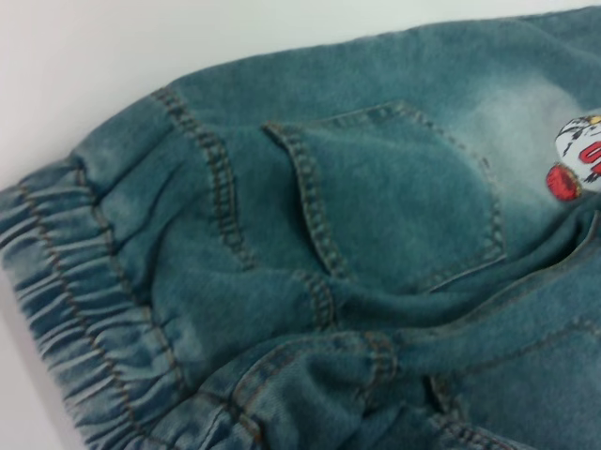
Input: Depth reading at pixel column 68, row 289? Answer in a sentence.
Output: Pixel column 68, row 289 sits about 22.2 cm away.
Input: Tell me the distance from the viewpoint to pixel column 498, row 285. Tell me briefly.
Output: 29.2 cm, roughly.
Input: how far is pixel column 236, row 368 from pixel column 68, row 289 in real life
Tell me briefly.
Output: Approximately 7.2 cm.
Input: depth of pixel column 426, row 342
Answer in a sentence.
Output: That's 25.0 cm.
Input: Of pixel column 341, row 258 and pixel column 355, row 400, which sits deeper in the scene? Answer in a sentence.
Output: That would be pixel column 341, row 258.
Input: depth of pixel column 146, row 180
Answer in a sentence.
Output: The camera is 24.2 cm from pixel column 146, row 180.
